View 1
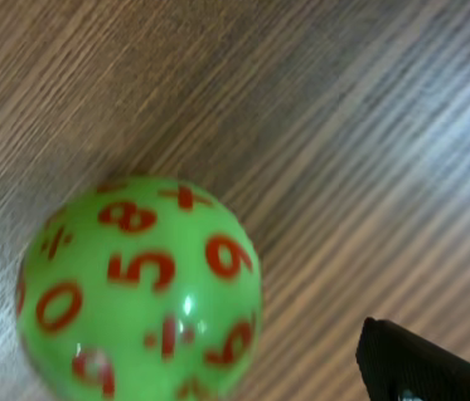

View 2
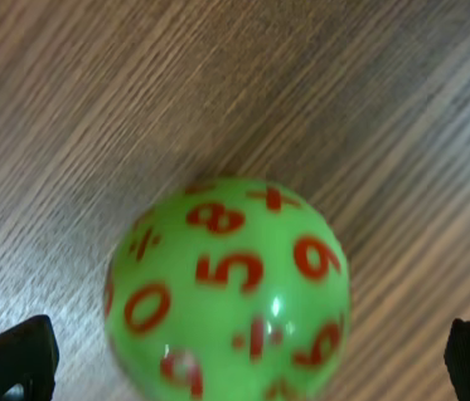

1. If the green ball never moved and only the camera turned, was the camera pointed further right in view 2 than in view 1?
No.
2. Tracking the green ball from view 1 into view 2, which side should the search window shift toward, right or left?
Right.
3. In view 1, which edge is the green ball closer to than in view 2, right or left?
Left.
